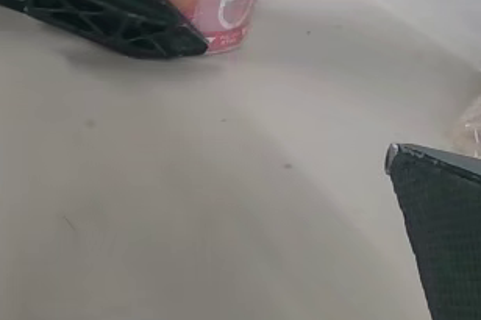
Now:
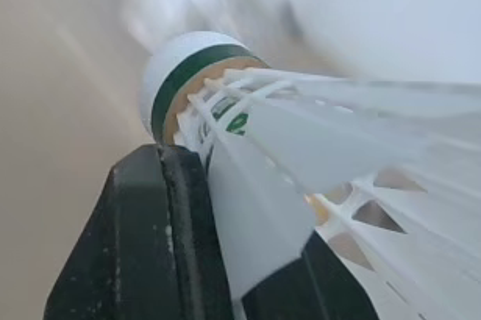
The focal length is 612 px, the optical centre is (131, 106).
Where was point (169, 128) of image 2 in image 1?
moved
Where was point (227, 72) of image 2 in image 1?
moved
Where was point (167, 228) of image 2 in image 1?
on the gripper
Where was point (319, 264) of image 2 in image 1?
on the gripper
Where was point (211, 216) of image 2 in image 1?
on the gripper
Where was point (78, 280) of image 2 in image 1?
on the gripper
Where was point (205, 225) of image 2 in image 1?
on the gripper
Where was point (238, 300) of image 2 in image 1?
on the gripper
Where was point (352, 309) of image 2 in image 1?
on the gripper
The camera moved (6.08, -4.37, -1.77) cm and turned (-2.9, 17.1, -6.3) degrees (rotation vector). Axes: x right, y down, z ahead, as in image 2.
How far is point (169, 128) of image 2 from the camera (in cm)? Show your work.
In image 1: it moved, so can't triangulate
Depth ~ 10.7 cm
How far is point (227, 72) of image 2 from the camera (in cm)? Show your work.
In image 1: it moved, so can't triangulate
Depth ~ 10.5 cm
